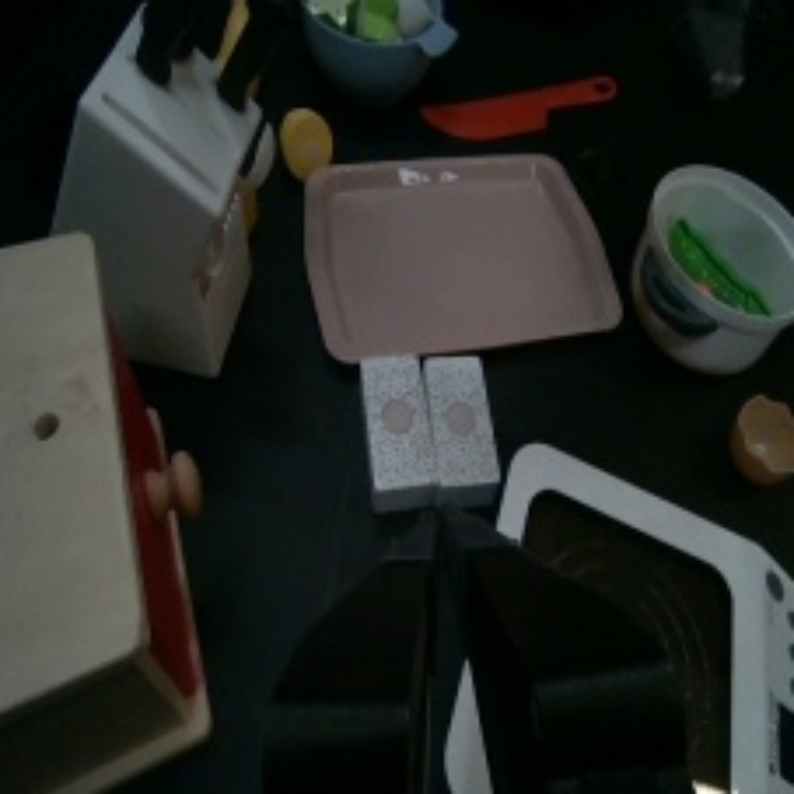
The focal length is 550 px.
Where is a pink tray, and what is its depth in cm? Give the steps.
Position in the image: (435, 257)
Endpoints: (310, 267), (599, 241)
Span in pixels = √((599 − 310)² + (267 − 241)²) = 290 px
Physical span ≈ 24.6 cm
Distance from the camera = focal length × physical span / span in pixels = 550 × 24.6 / 290 = 46.7 cm
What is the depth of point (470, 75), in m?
0.592
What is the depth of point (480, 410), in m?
0.361
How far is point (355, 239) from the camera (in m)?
0.457
